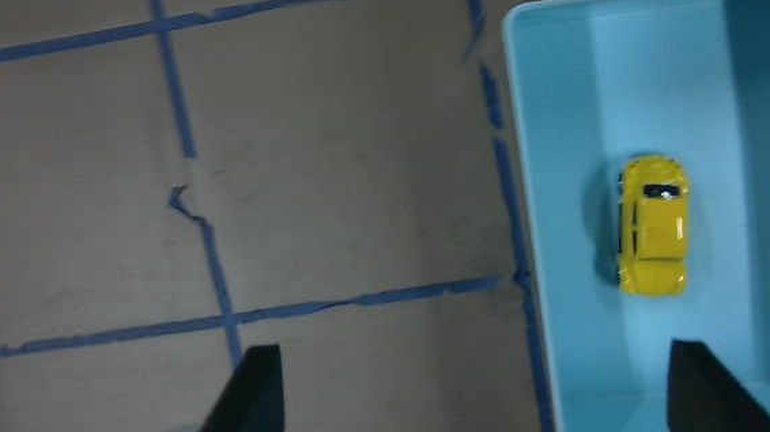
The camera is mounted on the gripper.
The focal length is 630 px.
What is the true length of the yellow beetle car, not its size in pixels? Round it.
I make the yellow beetle car about 10 cm.

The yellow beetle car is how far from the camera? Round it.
Approximately 44 cm.

